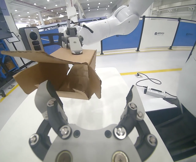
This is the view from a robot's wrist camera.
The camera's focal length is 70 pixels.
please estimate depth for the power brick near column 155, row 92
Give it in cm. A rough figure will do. About 106 centimeters.
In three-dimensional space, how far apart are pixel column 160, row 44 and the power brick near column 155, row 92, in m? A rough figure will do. About 2.99 meters.
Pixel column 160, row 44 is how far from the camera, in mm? About 2769 millimeters.
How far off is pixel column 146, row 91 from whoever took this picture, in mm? About 1105 millimeters.
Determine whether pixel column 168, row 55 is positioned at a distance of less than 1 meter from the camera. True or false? False.
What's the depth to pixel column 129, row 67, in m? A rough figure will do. About 1.89 meters.
